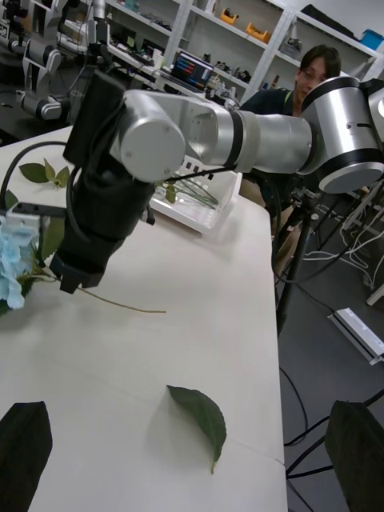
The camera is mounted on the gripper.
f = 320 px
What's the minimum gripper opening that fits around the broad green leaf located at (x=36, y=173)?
2 inches.
